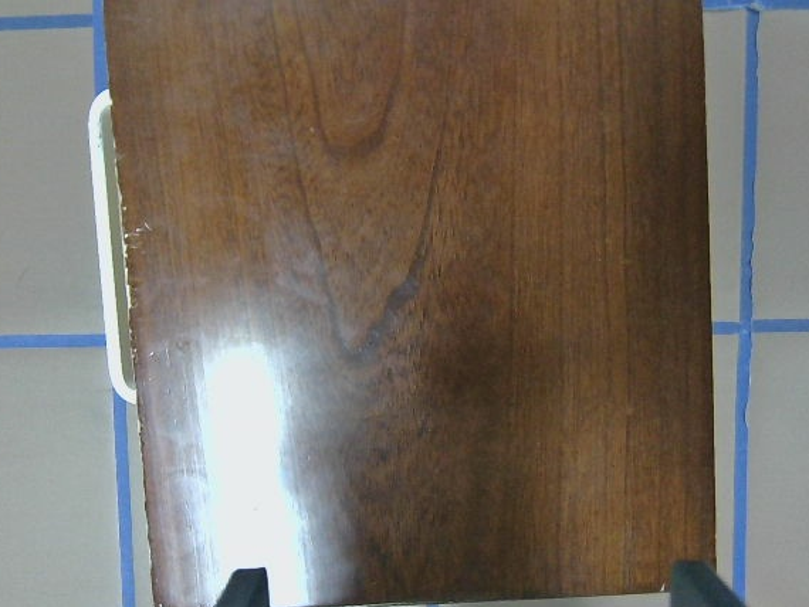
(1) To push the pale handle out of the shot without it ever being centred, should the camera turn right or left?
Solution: right
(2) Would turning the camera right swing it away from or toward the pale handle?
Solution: away from
